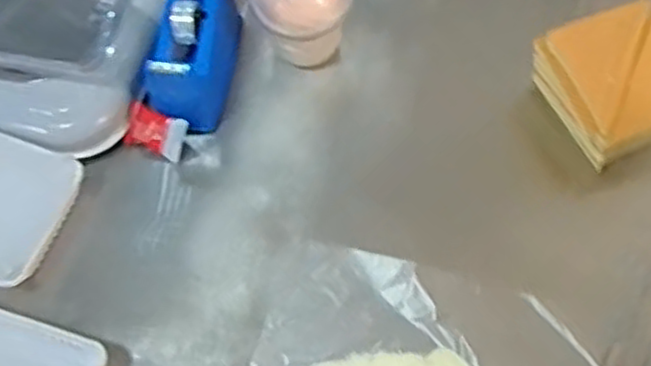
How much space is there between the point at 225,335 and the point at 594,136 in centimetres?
36.0

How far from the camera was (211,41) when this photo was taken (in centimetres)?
68.6

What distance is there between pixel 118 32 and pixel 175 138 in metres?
0.116

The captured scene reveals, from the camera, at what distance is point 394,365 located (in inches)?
23.07

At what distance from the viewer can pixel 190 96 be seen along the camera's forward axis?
26.85 inches

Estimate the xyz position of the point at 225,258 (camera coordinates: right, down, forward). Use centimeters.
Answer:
(-9.0, 6.8, 65.1)

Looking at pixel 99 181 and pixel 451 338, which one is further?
pixel 99 181

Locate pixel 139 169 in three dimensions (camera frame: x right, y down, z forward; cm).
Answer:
(-17.7, -1.2, 69.2)

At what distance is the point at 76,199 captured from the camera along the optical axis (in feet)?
2.232

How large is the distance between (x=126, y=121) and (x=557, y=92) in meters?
0.402

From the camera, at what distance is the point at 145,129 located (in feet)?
2.271

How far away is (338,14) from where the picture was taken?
2.209 feet

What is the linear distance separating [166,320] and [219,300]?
4.9 cm

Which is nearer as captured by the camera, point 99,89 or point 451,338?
point 451,338

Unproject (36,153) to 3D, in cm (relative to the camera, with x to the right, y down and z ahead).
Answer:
(-26.8, -2.7, 67.5)

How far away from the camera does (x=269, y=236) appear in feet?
2.130

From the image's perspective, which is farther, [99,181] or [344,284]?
[99,181]

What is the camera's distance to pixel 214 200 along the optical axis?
0.681 meters

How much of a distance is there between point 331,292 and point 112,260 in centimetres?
20.4

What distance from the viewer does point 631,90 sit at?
0.639m

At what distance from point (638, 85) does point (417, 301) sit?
0.894 feet
